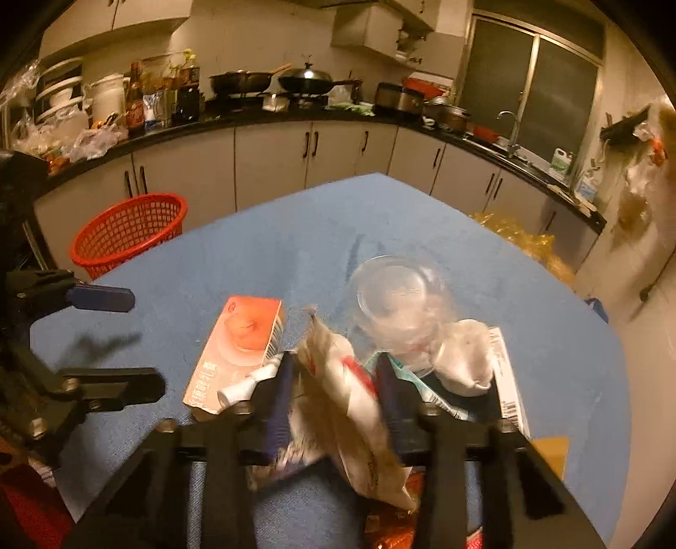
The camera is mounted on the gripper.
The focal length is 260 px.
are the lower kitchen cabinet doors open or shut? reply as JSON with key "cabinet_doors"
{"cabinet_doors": "shut"}
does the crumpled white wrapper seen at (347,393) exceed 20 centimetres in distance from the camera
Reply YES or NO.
NO
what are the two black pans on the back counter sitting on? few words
the stove burners
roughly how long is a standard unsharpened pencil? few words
about 19 cm
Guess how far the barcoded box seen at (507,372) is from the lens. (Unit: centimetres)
16.2 centimetres
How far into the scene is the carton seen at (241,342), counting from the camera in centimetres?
17.7 centimetres
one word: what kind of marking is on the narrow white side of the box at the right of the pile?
barcode
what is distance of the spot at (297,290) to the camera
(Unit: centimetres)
24.9 centimetres
